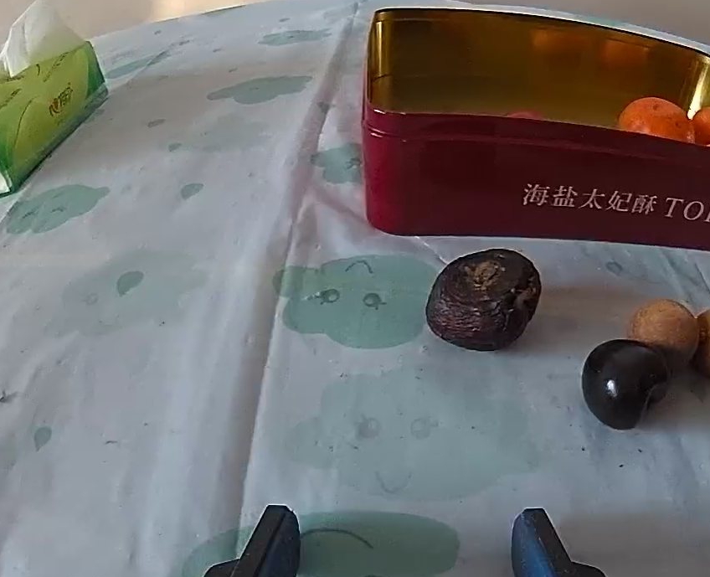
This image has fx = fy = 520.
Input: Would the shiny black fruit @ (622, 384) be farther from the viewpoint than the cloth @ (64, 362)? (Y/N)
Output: N
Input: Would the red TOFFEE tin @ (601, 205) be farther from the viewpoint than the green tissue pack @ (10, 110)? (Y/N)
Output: N
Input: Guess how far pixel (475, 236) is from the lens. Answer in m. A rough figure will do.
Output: 0.20 meters
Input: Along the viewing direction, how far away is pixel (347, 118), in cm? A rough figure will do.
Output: 28 centimeters
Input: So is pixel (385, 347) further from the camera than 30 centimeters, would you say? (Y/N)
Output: N
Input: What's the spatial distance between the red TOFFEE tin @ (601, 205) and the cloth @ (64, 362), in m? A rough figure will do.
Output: 0.21 meters
